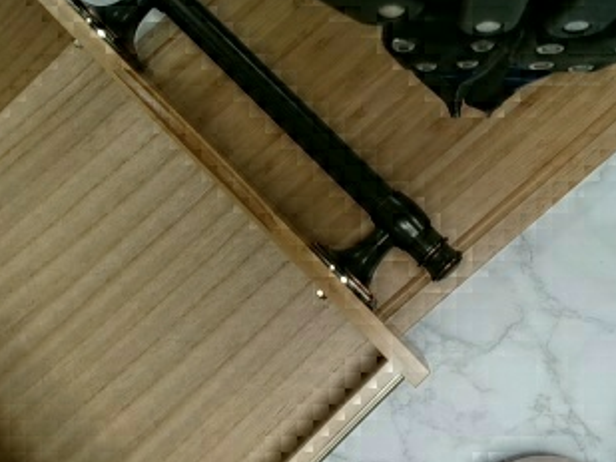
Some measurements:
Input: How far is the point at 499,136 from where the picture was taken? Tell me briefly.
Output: Close to 426 millimeters.
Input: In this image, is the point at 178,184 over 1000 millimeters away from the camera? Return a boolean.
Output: False
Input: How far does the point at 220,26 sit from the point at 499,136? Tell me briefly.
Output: Somewhere around 206 millimeters.
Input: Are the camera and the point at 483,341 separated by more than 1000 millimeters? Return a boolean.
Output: False
